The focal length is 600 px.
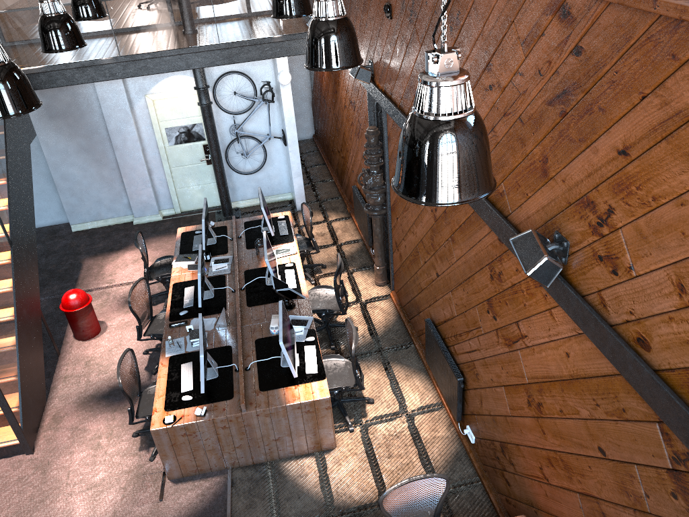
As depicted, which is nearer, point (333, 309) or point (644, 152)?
point (644, 152)

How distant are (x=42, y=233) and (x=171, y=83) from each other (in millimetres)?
3742

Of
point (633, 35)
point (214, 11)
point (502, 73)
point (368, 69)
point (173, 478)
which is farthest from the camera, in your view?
point (214, 11)

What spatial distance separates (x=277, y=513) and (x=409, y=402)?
6.23 feet

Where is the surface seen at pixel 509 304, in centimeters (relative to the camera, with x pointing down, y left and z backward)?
(34, -123, -447)

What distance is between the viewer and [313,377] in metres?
6.09

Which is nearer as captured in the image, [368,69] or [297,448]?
[297,448]

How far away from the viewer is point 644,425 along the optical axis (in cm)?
303

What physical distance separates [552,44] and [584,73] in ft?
1.12

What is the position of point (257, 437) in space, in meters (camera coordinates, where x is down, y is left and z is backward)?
(1.79, 0.87, -5.96)

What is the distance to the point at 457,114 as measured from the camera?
2326 millimetres

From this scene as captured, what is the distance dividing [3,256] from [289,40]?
4.82m

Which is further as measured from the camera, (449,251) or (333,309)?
(333,309)

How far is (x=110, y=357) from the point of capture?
777 centimetres

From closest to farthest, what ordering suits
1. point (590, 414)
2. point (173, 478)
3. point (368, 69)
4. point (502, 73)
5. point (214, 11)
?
point (590, 414) < point (502, 73) < point (173, 478) < point (368, 69) < point (214, 11)

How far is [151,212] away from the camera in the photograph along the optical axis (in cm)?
1095

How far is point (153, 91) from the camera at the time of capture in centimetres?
1003

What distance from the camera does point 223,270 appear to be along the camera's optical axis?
796 cm

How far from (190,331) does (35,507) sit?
2.26 metres

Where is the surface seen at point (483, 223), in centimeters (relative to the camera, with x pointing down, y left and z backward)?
(-27, -109, -468)

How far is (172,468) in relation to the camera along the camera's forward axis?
5974 millimetres

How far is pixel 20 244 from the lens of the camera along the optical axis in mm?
7249

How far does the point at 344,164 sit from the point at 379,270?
2831mm
